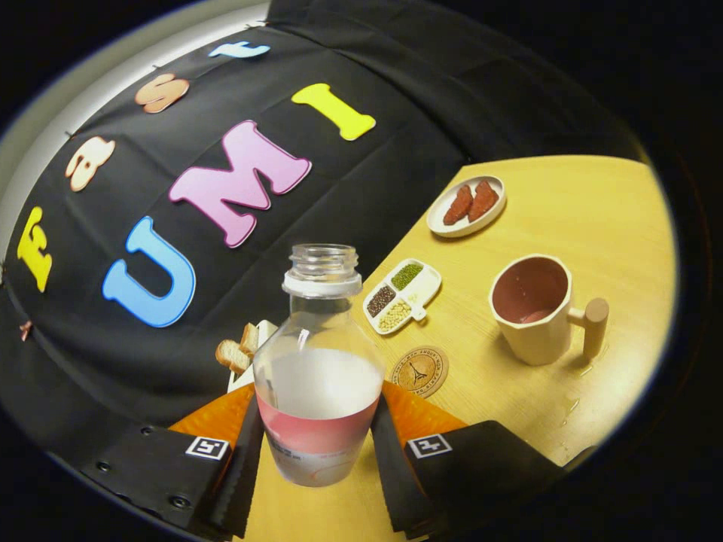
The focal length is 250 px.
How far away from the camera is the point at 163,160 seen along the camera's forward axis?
1.595 ft

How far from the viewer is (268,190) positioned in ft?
2.019

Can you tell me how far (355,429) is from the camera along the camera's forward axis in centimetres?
8.7

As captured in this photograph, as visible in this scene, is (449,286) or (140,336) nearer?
(449,286)

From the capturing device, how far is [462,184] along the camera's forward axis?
602 millimetres

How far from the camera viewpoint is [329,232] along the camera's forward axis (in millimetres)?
689

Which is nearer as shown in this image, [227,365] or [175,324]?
[227,365]

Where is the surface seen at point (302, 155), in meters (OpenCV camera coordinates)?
(-0.161, -0.396, 0.642)

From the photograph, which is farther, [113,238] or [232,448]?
[113,238]

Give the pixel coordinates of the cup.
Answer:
(537, 309)

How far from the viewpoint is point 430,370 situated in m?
0.296

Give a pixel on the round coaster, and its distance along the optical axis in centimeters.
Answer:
(419,370), 30.8 centimeters

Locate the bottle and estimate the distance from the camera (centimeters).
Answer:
(318,376), 8.3 centimeters

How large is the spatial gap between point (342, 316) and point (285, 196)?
24.92 inches

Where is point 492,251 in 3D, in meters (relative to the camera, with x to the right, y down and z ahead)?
(0.237, -0.042, 0.397)

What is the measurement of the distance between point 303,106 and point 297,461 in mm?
931

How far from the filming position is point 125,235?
0.462 metres

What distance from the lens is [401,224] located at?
0.780m

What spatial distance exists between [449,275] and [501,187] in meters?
0.276

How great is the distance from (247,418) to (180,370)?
28.88 inches

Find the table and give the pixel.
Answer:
[586,211]
